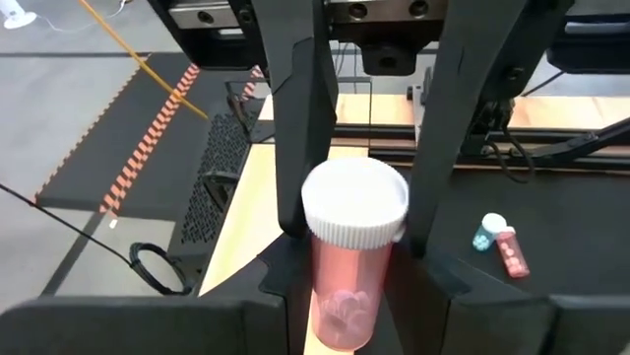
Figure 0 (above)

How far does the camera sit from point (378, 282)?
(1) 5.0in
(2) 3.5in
(2)
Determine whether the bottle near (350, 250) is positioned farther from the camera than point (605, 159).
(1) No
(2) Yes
(1)
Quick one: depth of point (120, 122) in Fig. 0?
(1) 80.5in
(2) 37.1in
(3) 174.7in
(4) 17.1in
(1)
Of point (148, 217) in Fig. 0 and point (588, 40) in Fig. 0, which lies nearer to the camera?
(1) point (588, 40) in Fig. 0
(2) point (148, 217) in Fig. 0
(1)
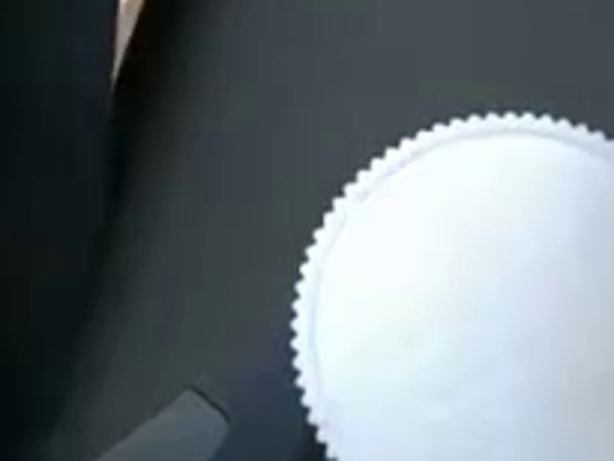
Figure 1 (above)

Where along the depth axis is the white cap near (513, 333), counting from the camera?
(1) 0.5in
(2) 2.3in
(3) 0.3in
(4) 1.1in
(2)
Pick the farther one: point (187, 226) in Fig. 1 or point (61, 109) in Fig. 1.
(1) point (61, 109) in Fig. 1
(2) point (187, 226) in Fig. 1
(2)
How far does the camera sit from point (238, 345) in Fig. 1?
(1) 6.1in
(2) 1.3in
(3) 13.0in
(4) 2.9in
(3)
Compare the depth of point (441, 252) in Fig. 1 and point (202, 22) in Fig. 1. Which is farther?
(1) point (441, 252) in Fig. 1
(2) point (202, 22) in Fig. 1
(2)
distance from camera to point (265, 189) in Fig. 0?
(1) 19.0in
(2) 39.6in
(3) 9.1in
(1)
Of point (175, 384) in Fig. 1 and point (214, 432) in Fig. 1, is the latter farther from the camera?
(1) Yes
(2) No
(2)
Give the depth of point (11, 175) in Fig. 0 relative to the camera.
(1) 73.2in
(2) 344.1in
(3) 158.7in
(1)
